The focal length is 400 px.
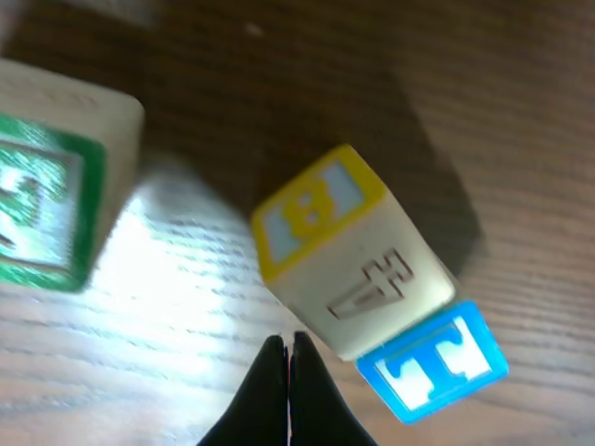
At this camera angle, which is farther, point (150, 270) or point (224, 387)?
point (224, 387)

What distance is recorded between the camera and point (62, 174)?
0.061m

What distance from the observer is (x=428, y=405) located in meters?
0.103

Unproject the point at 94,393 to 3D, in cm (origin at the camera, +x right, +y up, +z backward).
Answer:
(-6.4, -5.4, -12.4)

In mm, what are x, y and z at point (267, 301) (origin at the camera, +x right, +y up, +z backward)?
(-9, -23, -118)

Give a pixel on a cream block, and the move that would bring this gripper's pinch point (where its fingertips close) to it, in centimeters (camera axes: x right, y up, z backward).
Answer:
(377, 285), offset (2.0, 2.2, 1.2)

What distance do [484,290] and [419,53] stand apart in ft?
0.254

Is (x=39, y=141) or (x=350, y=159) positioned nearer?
(x=39, y=141)

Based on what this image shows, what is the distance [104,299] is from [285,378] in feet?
0.198

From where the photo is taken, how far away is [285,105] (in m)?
0.092

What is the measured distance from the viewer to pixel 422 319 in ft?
0.297

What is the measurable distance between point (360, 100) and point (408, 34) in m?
0.017

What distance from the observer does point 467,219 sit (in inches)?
4.55

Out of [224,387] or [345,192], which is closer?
[345,192]

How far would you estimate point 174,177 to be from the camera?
0.096 m

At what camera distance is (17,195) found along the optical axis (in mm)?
60

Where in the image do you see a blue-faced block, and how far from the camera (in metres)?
[433, 359], 0.096 metres

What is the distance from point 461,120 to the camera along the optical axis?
0.101 m

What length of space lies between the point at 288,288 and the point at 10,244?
4.9 cm
